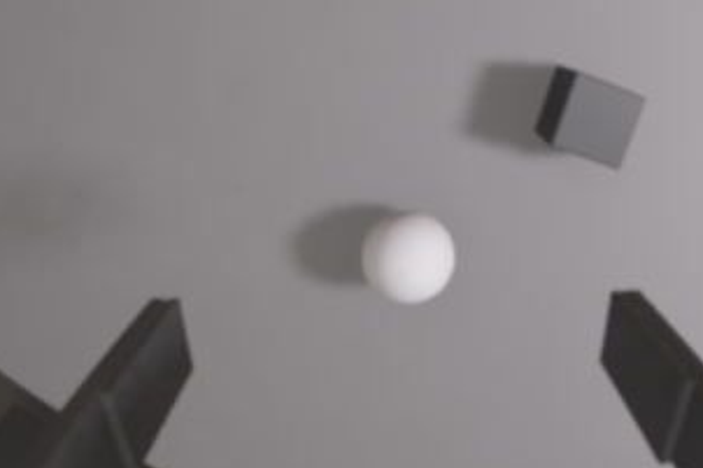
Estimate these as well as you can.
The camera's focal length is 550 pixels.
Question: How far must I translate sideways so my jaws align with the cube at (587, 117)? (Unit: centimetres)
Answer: 7.5 centimetres right.

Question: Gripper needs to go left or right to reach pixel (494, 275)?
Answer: Pixel (494, 275)? right.

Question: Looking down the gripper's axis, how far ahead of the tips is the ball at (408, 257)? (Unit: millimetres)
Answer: I'd say 107 millimetres.

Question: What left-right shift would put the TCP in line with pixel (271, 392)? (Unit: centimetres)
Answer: From here, 6.8 centimetres left.

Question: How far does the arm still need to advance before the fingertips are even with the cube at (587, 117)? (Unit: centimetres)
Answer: Roughly 10.9 centimetres.

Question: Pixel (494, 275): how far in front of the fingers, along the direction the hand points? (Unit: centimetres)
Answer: Pixel (494, 275) is 14.5 centimetres ahead.

